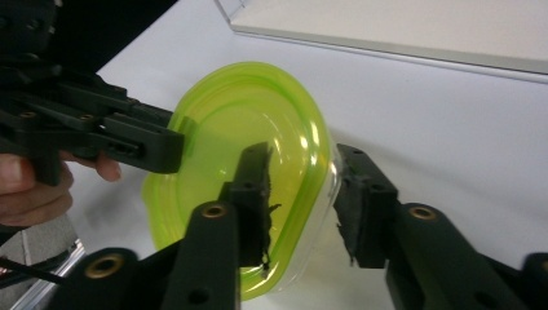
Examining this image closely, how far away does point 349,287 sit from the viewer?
14.1cm

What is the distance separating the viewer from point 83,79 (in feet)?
0.606

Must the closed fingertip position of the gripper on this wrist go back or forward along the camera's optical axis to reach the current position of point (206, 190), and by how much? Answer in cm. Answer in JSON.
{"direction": "forward", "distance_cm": 3.4}

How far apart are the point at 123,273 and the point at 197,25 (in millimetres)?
418

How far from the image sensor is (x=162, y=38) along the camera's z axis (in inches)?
17.03

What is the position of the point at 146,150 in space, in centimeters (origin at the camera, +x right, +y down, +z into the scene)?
(-6.0, -0.2, 13.3)

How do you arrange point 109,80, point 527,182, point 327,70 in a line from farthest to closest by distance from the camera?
point 109,80, point 327,70, point 527,182

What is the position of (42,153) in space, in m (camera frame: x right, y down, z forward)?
(-0.111, -0.001, 0.133)

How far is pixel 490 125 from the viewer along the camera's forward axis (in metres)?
0.158

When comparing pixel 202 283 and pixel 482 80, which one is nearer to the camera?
pixel 202 283

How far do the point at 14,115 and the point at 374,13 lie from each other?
9.82 inches

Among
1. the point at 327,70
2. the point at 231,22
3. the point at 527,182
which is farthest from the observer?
the point at 231,22

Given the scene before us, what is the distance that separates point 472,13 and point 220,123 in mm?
188

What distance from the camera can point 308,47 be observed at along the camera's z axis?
26.8 centimetres

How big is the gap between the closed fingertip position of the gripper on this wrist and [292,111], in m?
0.026

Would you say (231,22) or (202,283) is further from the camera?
(231,22)

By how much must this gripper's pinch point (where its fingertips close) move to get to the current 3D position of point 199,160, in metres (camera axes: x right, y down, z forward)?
(-0.049, -0.003, 0.039)

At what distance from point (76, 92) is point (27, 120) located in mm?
52

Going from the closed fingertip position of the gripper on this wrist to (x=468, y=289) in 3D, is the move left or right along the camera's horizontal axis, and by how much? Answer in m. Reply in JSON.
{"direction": "right", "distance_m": 0.025}

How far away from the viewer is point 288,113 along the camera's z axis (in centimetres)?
12.1

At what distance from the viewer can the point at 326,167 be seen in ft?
0.322

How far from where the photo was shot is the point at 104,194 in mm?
268

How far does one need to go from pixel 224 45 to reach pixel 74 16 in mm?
293

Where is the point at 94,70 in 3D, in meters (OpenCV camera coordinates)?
(-0.307, -0.145, 0.480)

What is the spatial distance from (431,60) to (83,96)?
0.231 metres

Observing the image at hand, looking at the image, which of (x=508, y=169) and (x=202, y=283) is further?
(x=508, y=169)

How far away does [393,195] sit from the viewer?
72 mm
